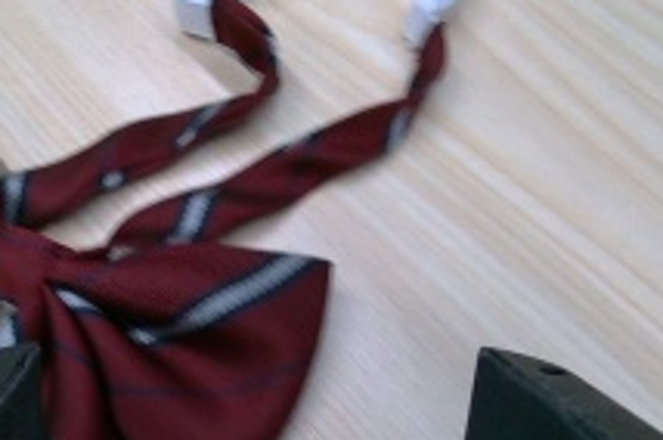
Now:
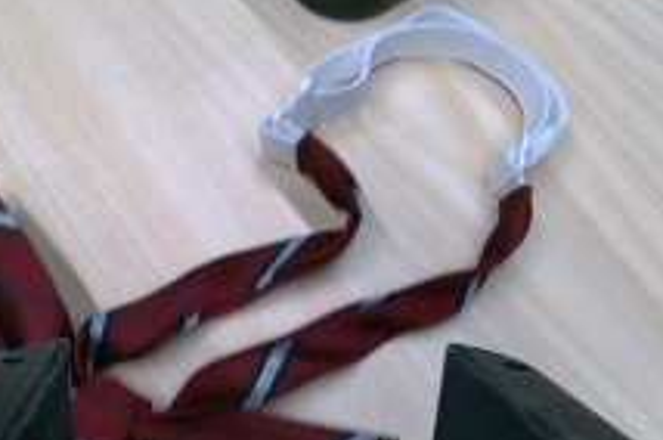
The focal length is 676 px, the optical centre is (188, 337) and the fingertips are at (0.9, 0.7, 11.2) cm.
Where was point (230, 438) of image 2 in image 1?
[154, 269]
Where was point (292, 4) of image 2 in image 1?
out of view
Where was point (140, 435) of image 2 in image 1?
[59, 274]
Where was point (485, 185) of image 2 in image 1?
[403, 43]
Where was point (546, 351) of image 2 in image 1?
[482, 188]
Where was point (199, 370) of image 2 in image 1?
[122, 219]
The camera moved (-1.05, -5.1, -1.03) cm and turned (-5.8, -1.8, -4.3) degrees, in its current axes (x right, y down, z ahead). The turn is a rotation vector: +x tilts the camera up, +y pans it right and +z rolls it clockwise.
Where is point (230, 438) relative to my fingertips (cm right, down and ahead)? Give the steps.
In image 1: (154, 269)
Lens distortion: small
Corrected for the turn = (154, 269) rotated by (5.8, 1.8, 4.3) degrees = (183, 197)
Parallax in y = 197 - 438 = -241 px
Pixels from centre = 197 - 337 = -140 px
Depth = (focal length * move down - pixels from centre * move ahead) / parallax = (676 * (-5.1) - (-140) * (-1.03)) / (-241) = (-3447.6 - 144.2) / (-241) = -3591.8 / (-241) = 14.9 cm
Right of the camera = (x - centre x) * depth / focal length = (230 - 188) * 14.9 / 676 = 0.9 cm
Down from the camera = (y - centre y) * depth / focal length = (438 - 337) * 14.9 / 676 = 2.2 cm
Offset = (right, down, depth) - fingertips = (0.9, 2.2, 14.9) - (0.9, 0.7, 11.2) = (0.0, 1.5, 3.7) cm
Between the fingers? no
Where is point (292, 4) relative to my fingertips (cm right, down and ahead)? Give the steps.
In image 1: out of view, so can't triangulate
Depth: about 19.7 cm
Right of the camera = (x - centre x) * depth / focal length = (292 - 188) * 19.7 / 676 = 3.0 cm
Down from the camera = (y - centre y) * depth / focal length = (4 - 337) * 19.7 / 676 = -9.7 cm
Offset = (right, down, depth) - fingertips = (3.0, -9.7, 19.7) - (0.9, 0.7, 11.2) = (2.1, -10.4, 8.5) cm
Between the fingers? no
